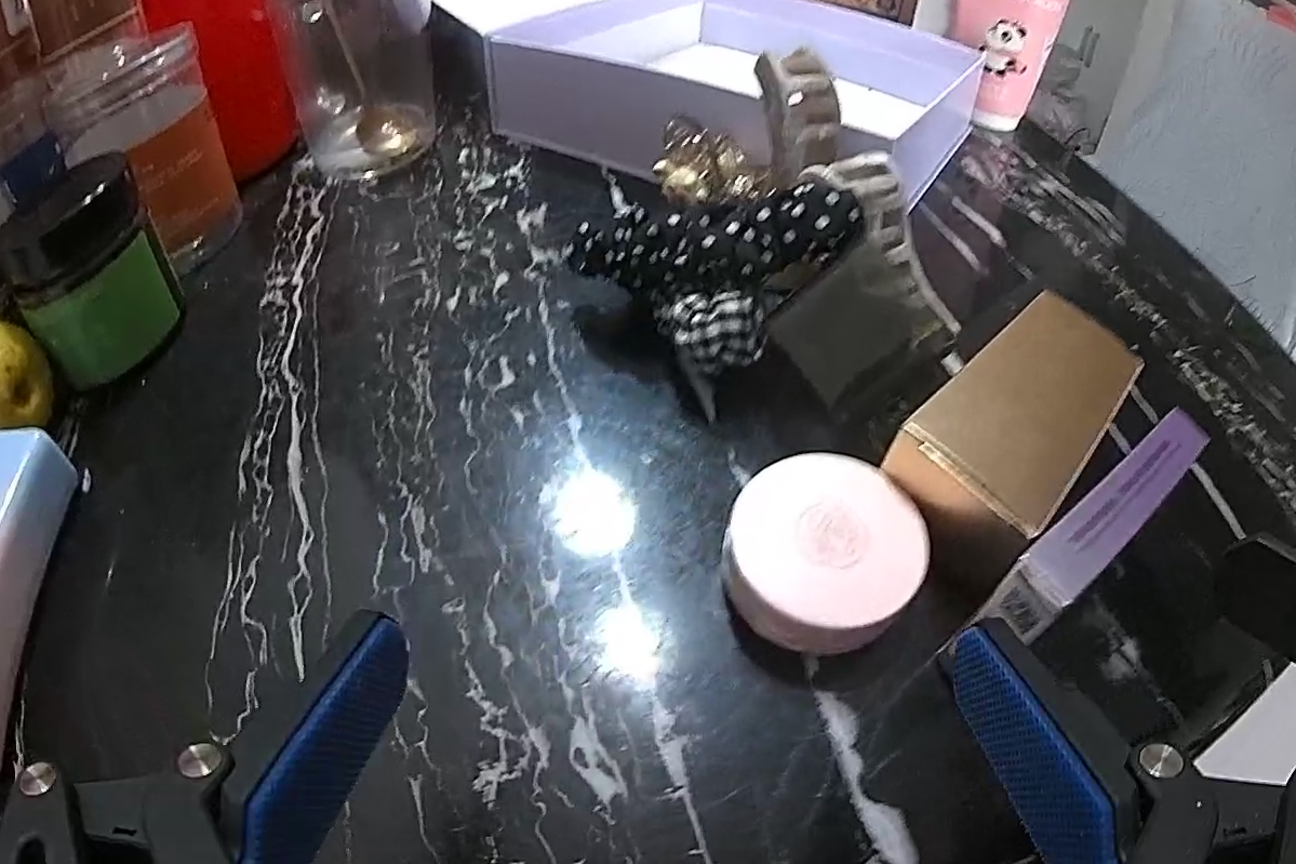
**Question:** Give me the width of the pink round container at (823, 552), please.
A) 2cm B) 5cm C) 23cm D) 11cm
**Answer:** B

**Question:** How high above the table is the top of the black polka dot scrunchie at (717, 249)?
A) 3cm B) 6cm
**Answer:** B

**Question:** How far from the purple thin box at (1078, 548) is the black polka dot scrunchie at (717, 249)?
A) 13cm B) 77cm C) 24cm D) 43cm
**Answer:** A

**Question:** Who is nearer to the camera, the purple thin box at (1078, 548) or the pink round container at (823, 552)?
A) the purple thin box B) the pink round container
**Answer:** A

